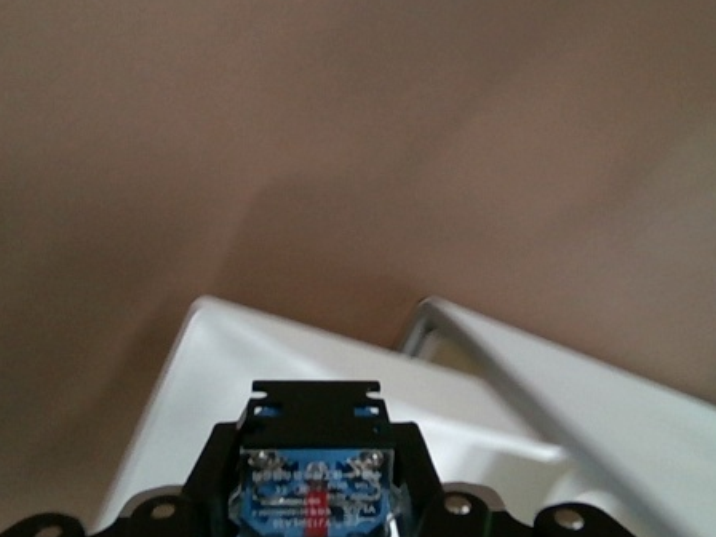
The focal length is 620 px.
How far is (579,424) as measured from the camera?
0.260 meters

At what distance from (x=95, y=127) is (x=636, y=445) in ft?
0.920

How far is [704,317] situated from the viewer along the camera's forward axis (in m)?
0.466

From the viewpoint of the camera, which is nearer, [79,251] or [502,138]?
[79,251]

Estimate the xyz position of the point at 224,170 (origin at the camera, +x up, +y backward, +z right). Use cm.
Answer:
(4.9, -30.3, -6.6)

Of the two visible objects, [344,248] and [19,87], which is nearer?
[19,87]

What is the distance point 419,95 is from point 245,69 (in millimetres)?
92

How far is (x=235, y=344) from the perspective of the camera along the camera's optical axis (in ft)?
0.799

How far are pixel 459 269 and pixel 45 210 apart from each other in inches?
8.90

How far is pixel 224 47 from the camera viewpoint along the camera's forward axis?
0.923 ft

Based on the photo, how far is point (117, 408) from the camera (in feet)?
1.095

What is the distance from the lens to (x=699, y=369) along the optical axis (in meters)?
0.488

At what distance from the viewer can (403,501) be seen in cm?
13.0

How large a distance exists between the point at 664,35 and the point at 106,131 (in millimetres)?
317

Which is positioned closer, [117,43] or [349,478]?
[349,478]

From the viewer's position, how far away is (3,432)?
1.045ft

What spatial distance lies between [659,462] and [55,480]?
30.2 centimetres

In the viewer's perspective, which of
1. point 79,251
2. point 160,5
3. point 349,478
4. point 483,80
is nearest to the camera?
point 349,478

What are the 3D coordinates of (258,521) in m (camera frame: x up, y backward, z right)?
(-0.055, -0.137, -0.022)

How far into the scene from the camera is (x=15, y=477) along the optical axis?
330 mm

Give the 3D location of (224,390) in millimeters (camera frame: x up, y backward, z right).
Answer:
(-49, -253, -54)

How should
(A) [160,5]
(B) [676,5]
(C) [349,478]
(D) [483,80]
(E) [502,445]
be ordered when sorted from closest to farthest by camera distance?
(C) [349,478], (E) [502,445], (A) [160,5], (D) [483,80], (B) [676,5]

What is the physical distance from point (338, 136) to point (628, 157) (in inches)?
7.58
